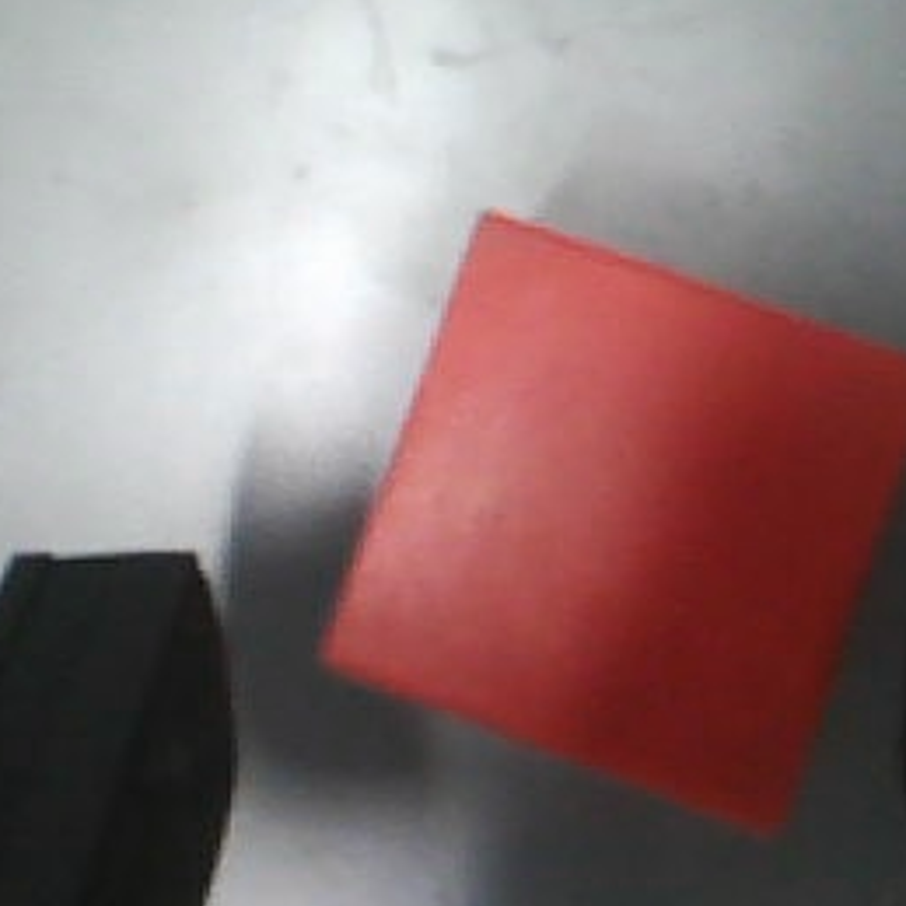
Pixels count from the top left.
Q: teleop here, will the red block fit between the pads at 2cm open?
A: no
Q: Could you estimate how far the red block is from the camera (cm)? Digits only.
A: 12.4
